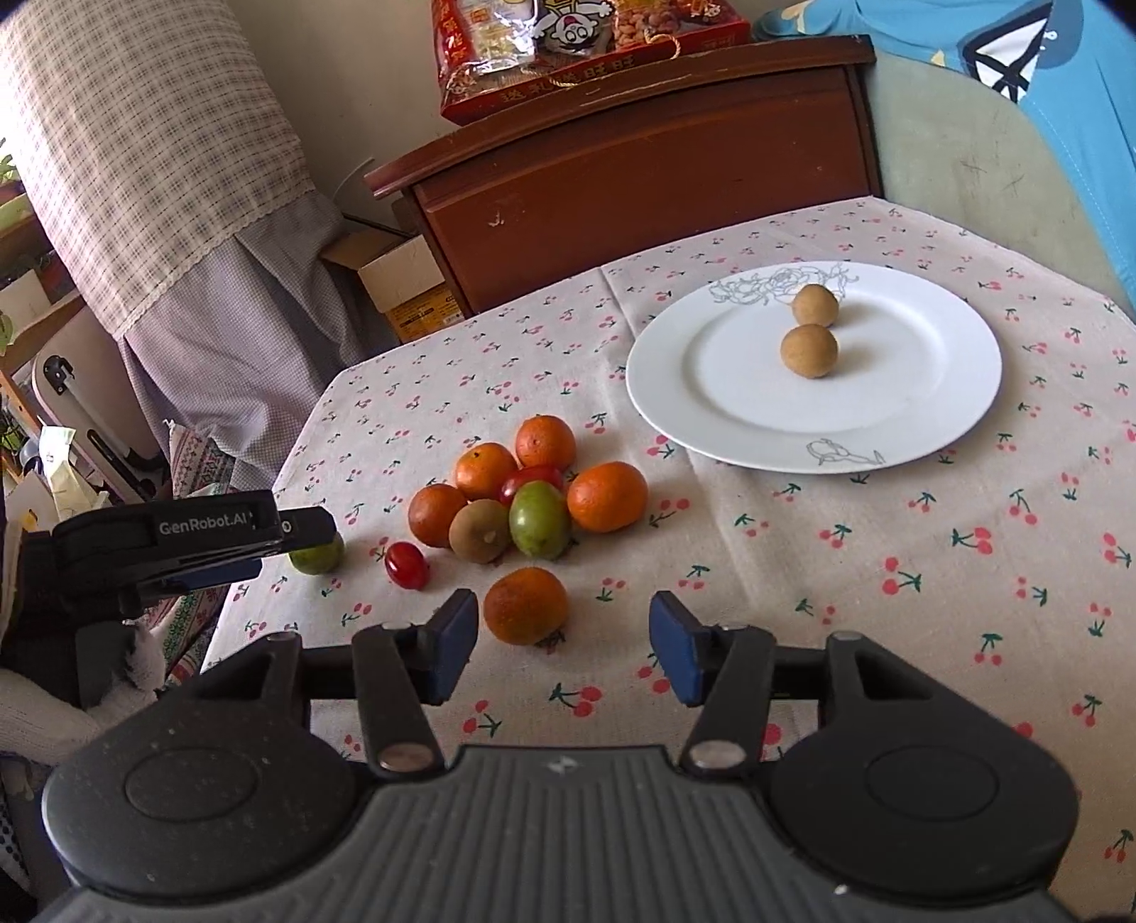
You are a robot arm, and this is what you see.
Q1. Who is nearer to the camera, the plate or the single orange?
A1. The single orange.

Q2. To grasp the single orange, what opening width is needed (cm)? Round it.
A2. Roughly 3 cm.

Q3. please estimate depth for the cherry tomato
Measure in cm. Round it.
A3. Roughly 23 cm.

